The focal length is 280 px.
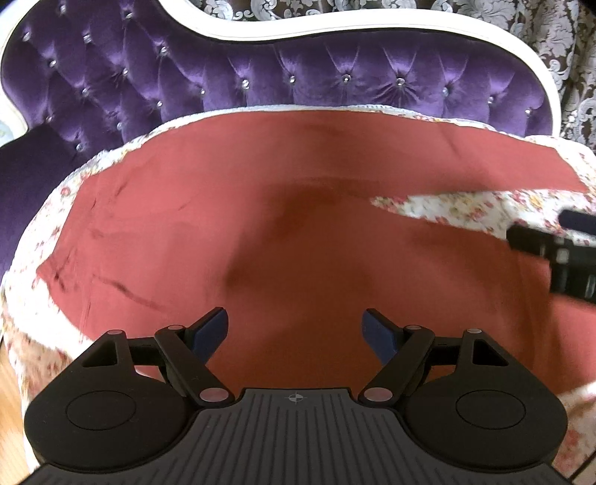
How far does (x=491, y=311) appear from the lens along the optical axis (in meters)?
0.202

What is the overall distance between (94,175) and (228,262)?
33.9 centimetres

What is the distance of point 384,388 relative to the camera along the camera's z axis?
0.206 ft

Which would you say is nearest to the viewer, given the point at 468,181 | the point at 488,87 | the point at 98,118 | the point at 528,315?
the point at 528,315

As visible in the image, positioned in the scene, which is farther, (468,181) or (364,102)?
(364,102)

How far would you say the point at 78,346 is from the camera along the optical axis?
232mm

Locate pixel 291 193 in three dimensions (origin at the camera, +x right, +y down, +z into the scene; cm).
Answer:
(-0.5, -5.8, 28.9)

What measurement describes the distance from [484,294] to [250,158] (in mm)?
321

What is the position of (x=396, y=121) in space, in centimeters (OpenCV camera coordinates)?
(16.2, -20.7, 39.8)

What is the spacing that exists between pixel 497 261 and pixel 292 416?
270 mm

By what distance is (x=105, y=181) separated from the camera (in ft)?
1.188

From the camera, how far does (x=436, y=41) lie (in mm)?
335

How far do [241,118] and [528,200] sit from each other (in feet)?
1.516

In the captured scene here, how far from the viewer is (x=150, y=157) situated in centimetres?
38.1

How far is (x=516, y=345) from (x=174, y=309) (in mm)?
316

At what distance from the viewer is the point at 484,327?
19.5 centimetres

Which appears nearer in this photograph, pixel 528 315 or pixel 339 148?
pixel 528 315

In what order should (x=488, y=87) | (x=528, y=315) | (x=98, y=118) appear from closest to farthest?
(x=528, y=315)
(x=488, y=87)
(x=98, y=118)

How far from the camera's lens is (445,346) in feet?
0.275

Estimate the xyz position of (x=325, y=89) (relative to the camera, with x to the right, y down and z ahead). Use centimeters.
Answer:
(5.2, -29.1, 44.8)

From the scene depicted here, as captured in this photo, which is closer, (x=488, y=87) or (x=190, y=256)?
(x=190, y=256)

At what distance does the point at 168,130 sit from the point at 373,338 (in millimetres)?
482

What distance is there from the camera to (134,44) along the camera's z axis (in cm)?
37.5
